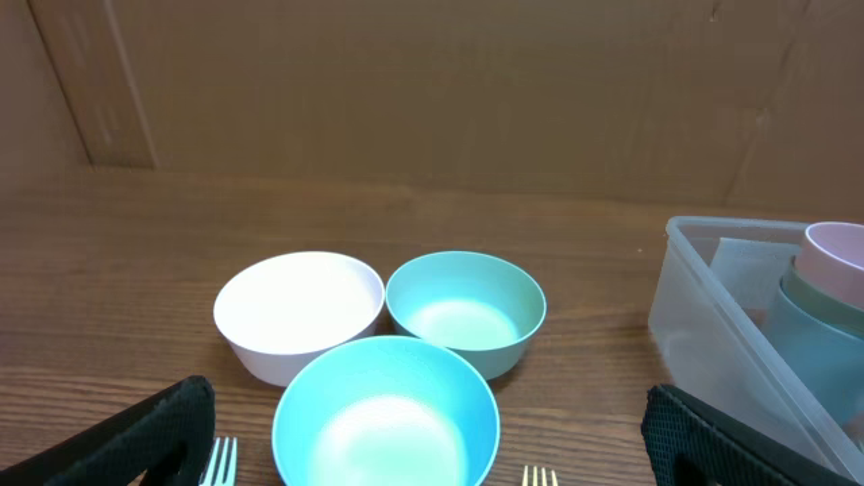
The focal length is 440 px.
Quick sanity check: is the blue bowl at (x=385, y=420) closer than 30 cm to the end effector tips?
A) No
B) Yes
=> B
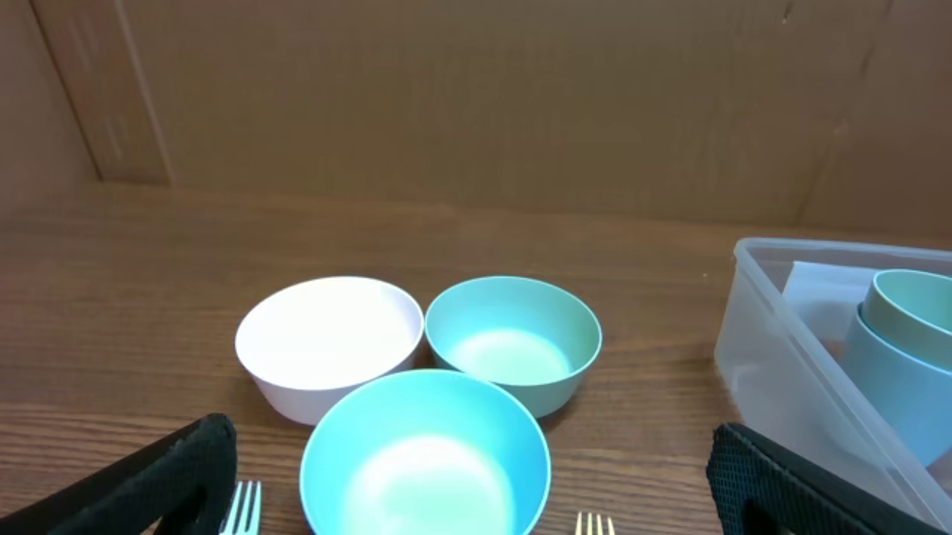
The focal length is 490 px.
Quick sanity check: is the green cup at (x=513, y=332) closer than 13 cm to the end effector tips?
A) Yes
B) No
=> B
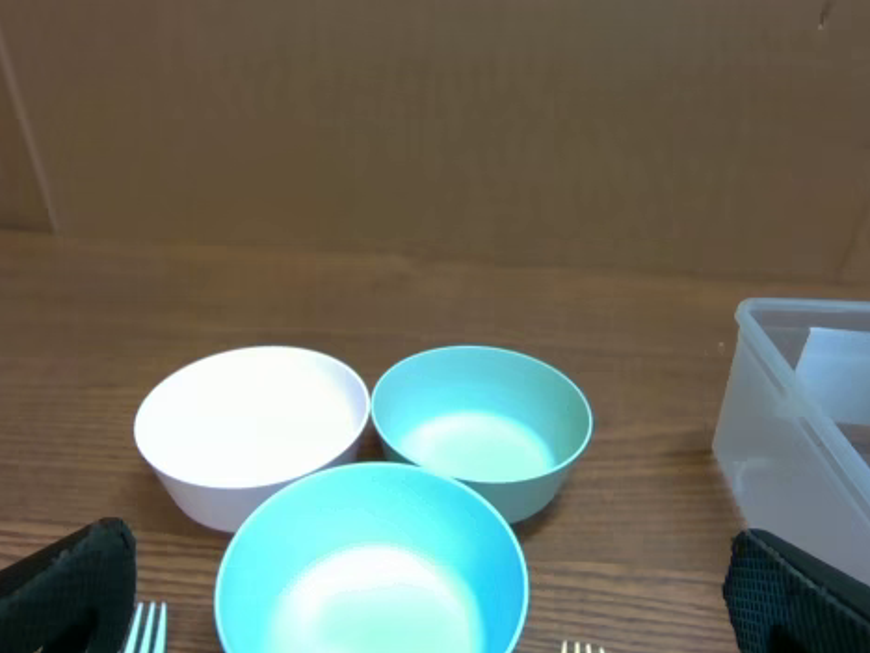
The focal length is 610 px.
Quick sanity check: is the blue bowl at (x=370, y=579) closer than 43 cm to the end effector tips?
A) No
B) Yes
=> B
